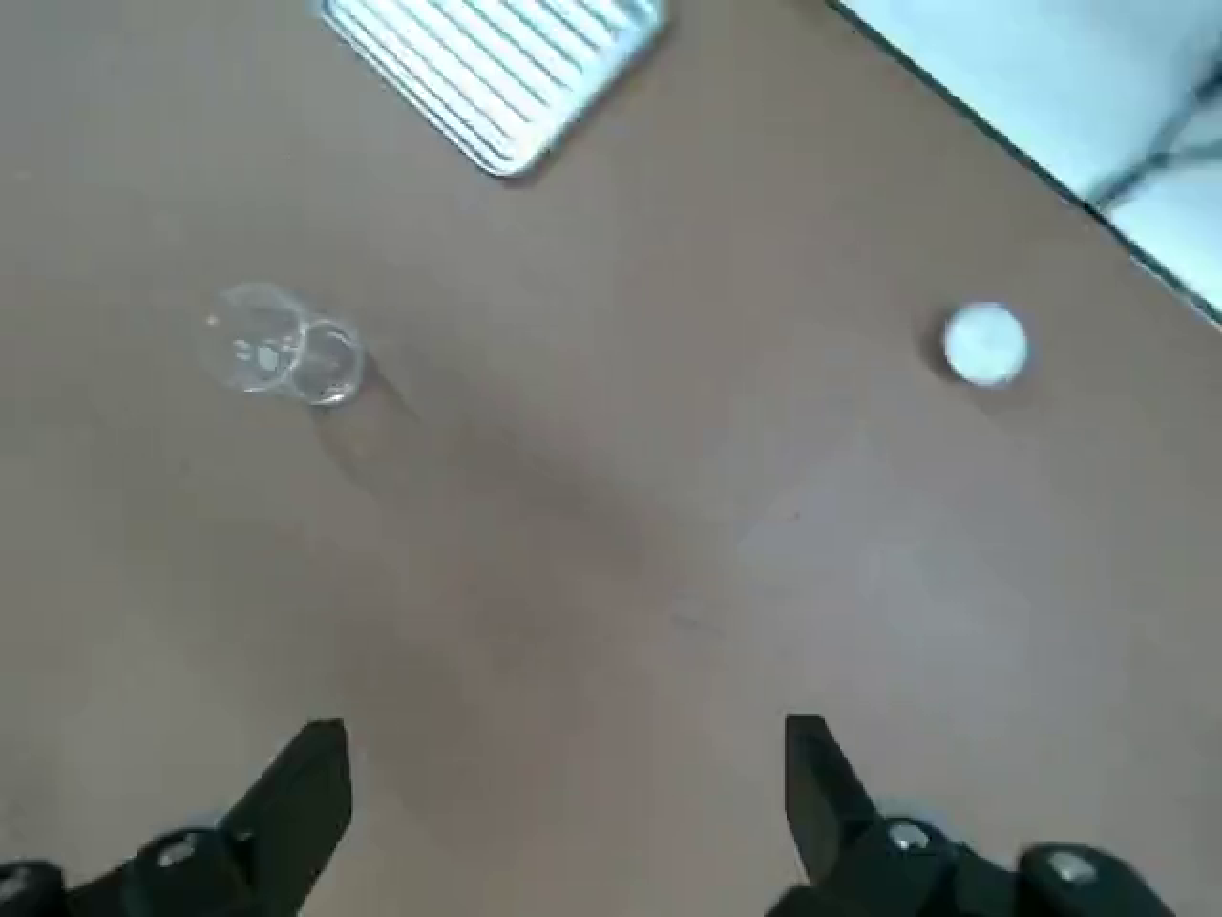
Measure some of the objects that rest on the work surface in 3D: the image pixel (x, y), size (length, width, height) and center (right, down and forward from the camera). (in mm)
- clear glass: [256, 337]; [132, 76, 89]; [-276, -91, 580] mm

